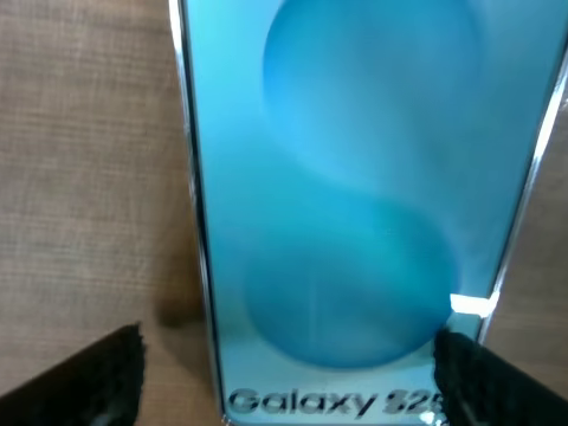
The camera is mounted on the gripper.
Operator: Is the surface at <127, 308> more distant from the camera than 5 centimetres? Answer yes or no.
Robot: Yes
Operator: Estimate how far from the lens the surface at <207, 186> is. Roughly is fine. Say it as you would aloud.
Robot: Eight centimetres
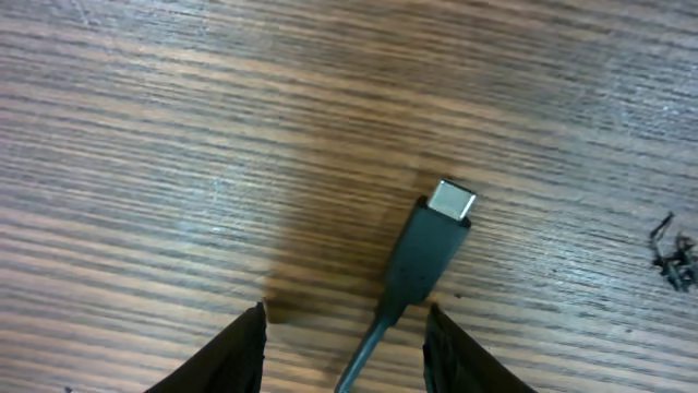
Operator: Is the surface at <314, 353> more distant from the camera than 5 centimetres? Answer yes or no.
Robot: Yes
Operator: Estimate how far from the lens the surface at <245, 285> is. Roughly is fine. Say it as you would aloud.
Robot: Ten centimetres
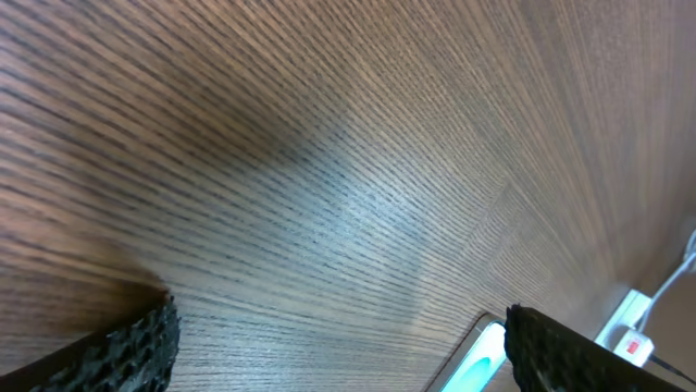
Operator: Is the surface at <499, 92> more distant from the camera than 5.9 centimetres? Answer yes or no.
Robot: Yes
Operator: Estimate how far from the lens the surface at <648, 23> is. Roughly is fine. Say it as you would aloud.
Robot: Twenty centimetres
